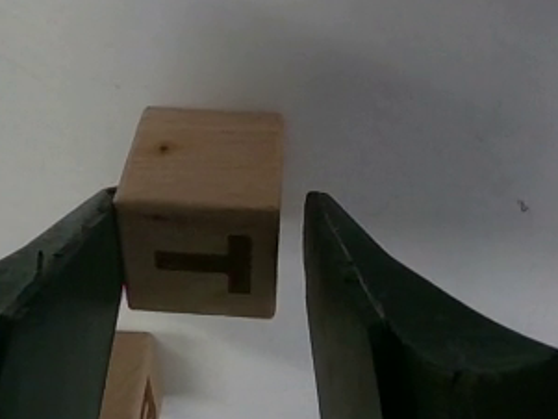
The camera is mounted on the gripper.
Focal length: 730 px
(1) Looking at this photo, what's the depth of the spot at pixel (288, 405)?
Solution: about 21.8 cm
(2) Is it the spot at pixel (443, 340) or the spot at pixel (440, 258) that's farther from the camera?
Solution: the spot at pixel (440, 258)
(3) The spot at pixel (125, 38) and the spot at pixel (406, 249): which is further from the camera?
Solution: the spot at pixel (406, 249)
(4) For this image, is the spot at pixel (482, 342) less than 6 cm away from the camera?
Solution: no
